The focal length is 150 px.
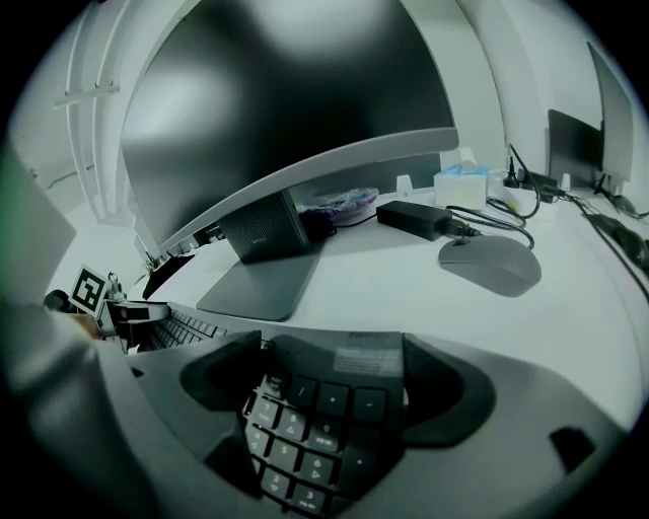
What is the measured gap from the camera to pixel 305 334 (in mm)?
106

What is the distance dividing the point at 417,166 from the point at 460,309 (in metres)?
0.384

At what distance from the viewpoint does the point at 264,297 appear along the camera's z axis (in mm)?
185

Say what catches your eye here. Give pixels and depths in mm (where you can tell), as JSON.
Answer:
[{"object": "mouse", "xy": [488, 267]}, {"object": "power adapter", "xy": [416, 217], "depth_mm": 202}]

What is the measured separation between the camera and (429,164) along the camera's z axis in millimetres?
319

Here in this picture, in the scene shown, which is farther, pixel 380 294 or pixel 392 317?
pixel 380 294

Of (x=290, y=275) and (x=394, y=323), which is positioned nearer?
(x=394, y=323)

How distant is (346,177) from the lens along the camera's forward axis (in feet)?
1.358

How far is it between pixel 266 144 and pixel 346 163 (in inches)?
2.81

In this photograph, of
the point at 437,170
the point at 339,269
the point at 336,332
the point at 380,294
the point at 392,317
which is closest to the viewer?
the point at 336,332

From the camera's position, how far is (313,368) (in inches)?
3.20

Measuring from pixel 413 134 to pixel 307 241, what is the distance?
206mm

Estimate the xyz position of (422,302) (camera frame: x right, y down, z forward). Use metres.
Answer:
(0.086, 0.040, 0.123)

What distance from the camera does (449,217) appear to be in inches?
7.09

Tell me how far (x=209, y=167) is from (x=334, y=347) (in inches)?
8.27

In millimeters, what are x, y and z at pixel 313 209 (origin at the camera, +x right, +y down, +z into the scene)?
(-25, -90, 274)

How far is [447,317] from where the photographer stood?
102 millimetres

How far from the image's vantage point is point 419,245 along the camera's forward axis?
0.633ft
